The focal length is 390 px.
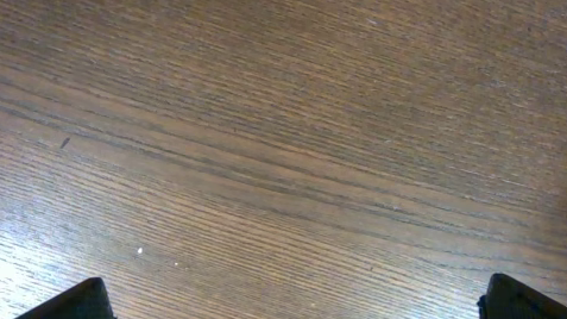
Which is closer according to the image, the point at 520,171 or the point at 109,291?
the point at 520,171

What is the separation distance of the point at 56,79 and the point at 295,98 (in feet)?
0.347

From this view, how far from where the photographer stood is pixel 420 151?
0.168m

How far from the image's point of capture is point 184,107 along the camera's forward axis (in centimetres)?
17.2

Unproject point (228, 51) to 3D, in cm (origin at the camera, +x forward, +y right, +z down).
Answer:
(16.7, -2.3, -4.6)

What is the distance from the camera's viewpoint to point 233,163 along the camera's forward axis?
0.174m

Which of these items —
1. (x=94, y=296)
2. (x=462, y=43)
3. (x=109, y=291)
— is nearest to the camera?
(x=94, y=296)

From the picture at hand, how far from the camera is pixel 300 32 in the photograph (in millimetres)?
164

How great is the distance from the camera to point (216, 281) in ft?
0.603

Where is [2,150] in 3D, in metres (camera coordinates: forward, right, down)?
(0.180, -0.128, -0.004)

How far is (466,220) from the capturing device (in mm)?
172

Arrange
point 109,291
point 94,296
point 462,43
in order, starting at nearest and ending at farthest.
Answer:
point 94,296
point 462,43
point 109,291

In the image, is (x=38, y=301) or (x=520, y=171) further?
(x=38, y=301)

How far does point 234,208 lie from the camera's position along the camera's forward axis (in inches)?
6.99

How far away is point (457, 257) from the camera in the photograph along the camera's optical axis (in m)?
0.175

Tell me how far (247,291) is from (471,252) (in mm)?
106

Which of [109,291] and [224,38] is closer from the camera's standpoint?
[224,38]

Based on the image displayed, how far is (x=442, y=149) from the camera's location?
0.168 meters

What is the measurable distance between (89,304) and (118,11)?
0.417 feet

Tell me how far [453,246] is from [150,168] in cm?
14.3

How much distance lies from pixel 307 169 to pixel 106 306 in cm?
9.9

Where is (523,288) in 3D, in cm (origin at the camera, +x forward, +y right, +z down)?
(8.1, 5.2, 2.8)

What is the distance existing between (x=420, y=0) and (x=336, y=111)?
2.26 inches
